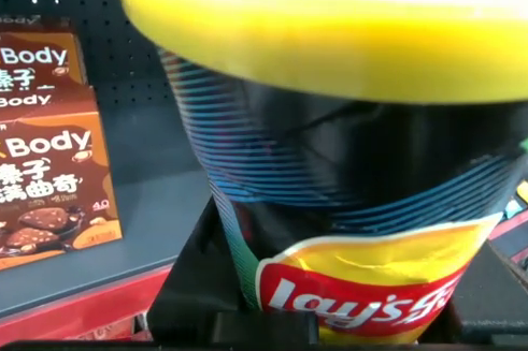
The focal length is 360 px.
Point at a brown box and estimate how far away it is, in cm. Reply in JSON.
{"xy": [38, 213], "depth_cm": 30.6}
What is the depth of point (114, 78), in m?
0.496
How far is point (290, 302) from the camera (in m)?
0.069
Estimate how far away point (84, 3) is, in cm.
42.1
